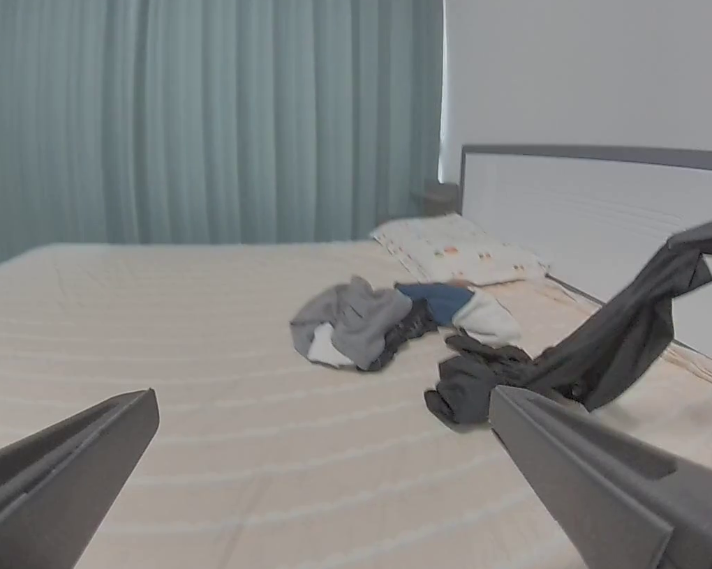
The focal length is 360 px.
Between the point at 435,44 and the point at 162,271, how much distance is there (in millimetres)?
1793

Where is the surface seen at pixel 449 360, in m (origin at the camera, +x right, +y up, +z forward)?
(0.166, -0.137, 0.644)

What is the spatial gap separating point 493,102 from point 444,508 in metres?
1.48

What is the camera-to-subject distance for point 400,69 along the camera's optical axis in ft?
5.69

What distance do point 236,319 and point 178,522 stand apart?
0.56 meters

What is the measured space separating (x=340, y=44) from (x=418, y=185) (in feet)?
2.92

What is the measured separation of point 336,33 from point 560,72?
1.16 m

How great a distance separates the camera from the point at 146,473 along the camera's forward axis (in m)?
0.42

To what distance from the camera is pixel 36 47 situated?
48.59 inches

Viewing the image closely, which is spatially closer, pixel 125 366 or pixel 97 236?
pixel 125 366

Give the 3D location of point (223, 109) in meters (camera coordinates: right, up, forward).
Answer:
(-0.668, 0.869, 1.601)

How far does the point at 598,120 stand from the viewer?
859 mm

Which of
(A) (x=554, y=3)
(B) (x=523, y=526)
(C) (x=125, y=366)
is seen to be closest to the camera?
(B) (x=523, y=526)

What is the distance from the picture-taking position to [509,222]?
1330mm

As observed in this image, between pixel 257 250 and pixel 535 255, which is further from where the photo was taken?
pixel 257 250

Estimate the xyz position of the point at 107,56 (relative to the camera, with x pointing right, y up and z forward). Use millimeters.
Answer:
(-1281, 1142, 1361)

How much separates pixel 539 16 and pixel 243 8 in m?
1.39

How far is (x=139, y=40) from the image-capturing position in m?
1.38

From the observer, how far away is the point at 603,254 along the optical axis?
913 millimetres

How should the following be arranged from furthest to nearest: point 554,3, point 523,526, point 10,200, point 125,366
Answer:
point 10,200 > point 554,3 > point 125,366 > point 523,526

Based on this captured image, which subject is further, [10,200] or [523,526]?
[10,200]

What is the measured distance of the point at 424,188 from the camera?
1.98 metres

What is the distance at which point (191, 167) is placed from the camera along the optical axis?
167.0 cm
